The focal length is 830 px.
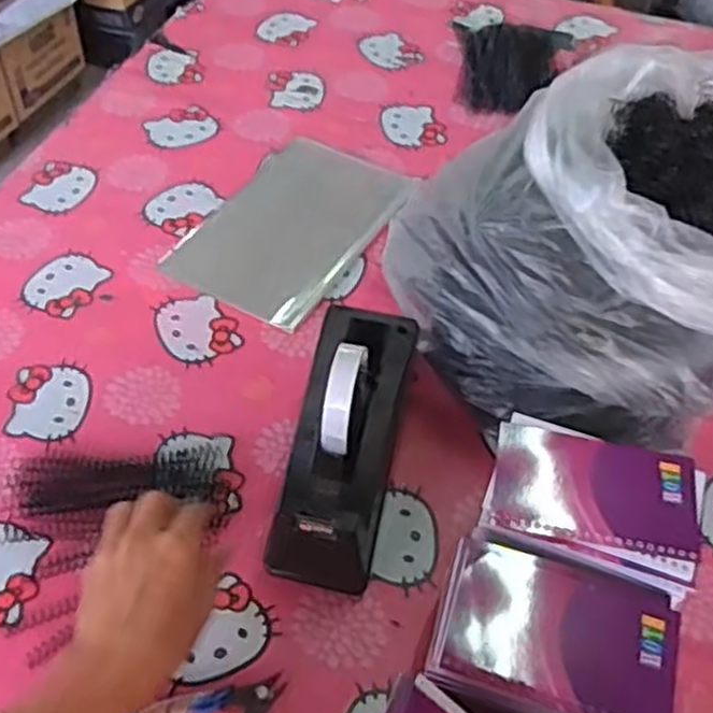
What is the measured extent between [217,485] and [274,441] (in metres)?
0.06

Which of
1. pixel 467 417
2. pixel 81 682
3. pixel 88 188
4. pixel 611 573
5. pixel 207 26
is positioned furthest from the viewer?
pixel 207 26

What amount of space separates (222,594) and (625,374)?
34.6 cm

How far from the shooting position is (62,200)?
2.957ft

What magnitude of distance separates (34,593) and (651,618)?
0.43 meters

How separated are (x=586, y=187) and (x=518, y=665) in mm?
325

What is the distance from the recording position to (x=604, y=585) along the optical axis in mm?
533

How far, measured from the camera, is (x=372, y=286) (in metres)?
0.83

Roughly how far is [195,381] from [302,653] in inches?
10.50

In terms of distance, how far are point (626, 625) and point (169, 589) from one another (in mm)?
280

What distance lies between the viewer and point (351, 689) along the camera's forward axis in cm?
57.9

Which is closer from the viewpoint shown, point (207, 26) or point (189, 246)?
point (189, 246)

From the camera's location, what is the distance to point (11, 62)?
7.439 feet

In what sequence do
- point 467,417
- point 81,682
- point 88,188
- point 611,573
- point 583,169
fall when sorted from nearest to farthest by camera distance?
point 81,682 → point 611,573 → point 583,169 → point 467,417 → point 88,188

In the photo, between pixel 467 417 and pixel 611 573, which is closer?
pixel 611 573

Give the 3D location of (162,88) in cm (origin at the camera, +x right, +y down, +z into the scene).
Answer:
(-24.8, -34.1, 103.8)

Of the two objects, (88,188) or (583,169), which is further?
(88,188)

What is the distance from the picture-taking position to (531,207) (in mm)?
625

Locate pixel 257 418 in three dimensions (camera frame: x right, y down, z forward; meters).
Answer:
(-0.087, 0.054, 0.717)

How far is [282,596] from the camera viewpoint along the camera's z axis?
619 millimetres

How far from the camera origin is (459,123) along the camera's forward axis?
39.53 inches

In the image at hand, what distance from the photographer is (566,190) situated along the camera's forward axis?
0.61m

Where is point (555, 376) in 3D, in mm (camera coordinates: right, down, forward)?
(152, 16, 647)
